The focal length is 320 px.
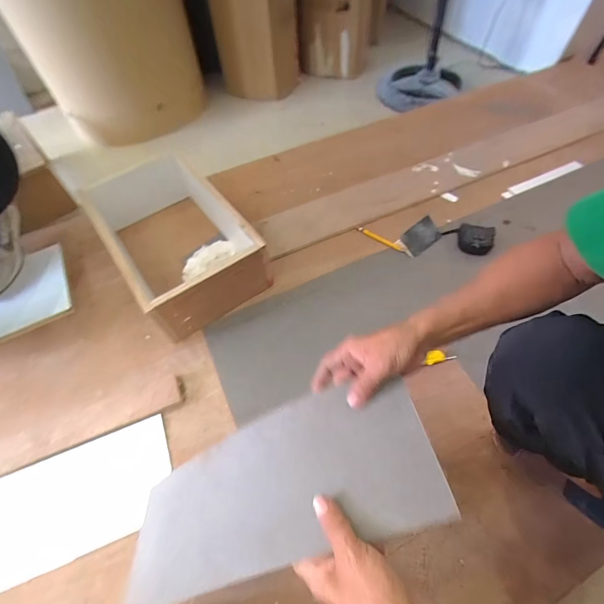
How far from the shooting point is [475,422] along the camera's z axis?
614mm

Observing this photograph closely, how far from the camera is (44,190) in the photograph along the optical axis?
38.69 inches

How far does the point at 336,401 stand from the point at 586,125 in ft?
4.226

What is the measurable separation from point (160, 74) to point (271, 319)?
108.4cm

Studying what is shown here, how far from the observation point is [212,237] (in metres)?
0.927

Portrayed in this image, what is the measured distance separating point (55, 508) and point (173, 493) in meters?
0.262

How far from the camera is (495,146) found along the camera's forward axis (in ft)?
3.317

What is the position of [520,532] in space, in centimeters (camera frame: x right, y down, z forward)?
(35.3, 37.1, 52.3)

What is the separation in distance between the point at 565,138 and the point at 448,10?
60.5 cm

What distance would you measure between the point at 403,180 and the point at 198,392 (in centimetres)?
79.3

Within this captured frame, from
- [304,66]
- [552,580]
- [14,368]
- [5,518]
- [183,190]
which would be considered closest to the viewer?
[552,580]

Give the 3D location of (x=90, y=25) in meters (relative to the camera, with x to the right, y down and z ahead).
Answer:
(-0.652, -0.850, 0.996)

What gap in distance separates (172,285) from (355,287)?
443mm

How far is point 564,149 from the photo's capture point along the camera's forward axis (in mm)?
1024

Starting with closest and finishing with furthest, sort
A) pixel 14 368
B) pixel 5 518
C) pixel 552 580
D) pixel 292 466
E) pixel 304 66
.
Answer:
pixel 292 466 < pixel 552 580 < pixel 5 518 < pixel 14 368 < pixel 304 66

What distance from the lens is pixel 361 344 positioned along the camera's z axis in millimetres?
394

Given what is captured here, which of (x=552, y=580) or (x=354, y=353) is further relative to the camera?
(x=552, y=580)

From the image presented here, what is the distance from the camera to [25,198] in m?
0.972

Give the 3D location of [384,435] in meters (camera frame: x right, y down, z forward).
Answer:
(0.089, 0.146, 0.353)

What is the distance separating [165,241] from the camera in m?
0.902

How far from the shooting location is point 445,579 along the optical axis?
1.659 feet

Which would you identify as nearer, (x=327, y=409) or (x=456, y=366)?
(x=327, y=409)

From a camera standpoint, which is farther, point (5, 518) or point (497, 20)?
point (497, 20)
